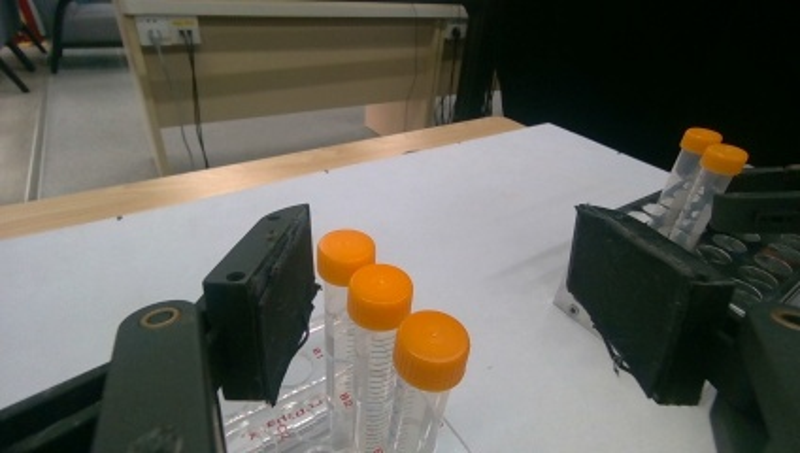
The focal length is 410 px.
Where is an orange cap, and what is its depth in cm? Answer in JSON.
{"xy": [431, 344], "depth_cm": 11.2}
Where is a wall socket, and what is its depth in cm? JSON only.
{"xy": [157, 27], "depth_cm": 126.0}
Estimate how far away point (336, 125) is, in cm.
248.1
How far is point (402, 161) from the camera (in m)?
0.500
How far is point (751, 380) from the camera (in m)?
0.062
